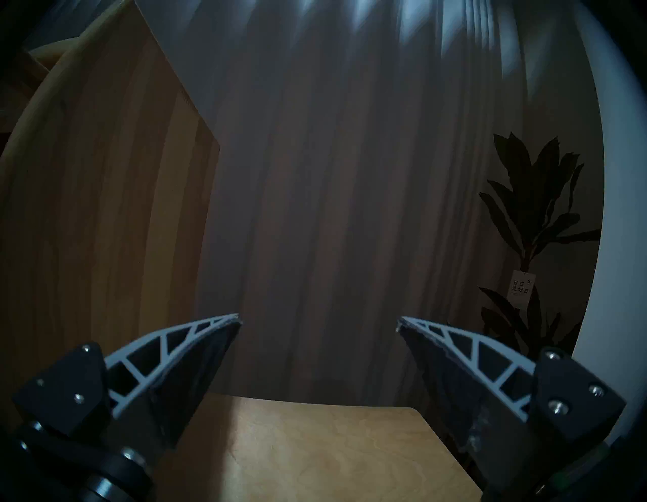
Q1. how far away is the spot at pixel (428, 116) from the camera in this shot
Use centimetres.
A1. ~97.5 centimetres

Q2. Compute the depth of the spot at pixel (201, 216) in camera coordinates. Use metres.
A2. ~0.345 metres

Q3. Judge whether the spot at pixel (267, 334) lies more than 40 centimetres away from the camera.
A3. Yep

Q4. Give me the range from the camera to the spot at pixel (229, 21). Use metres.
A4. ~0.859 metres

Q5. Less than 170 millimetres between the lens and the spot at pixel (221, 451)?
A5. Nope

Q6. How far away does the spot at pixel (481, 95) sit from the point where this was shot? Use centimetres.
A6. ~99.7 centimetres

